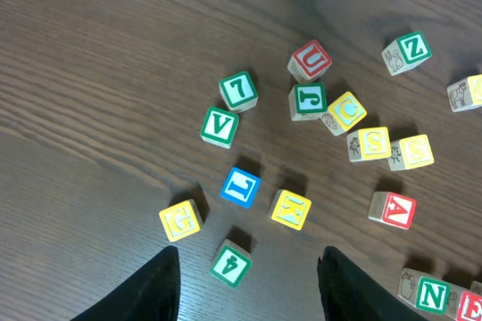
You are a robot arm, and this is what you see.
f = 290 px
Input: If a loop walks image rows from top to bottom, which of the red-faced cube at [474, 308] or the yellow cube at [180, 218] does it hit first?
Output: the yellow cube
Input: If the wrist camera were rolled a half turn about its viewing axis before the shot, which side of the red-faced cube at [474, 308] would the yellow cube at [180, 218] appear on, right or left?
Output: right
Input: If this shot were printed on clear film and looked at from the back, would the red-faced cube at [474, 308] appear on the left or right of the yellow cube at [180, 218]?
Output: left
